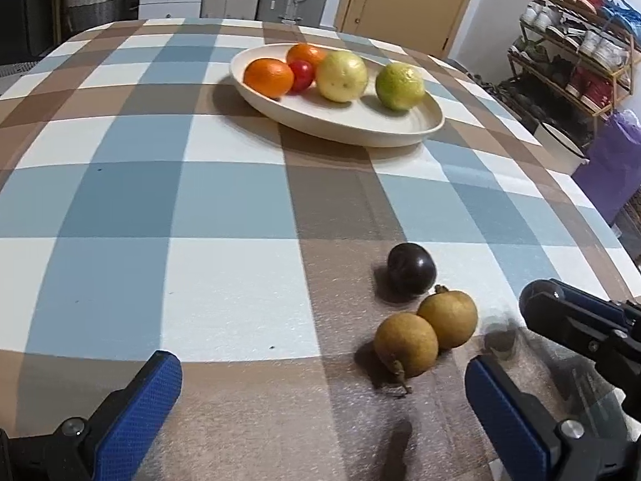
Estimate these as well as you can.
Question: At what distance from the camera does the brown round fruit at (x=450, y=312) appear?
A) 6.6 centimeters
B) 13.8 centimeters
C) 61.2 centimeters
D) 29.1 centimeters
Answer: B) 13.8 centimeters

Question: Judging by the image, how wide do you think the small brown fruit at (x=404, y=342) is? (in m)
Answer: 0.024 meters.

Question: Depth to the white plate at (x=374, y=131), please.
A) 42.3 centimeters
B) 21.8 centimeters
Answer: B) 21.8 centimeters

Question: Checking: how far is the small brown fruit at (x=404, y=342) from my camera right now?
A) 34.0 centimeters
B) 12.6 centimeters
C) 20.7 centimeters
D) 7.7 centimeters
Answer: B) 12.6 centimeters

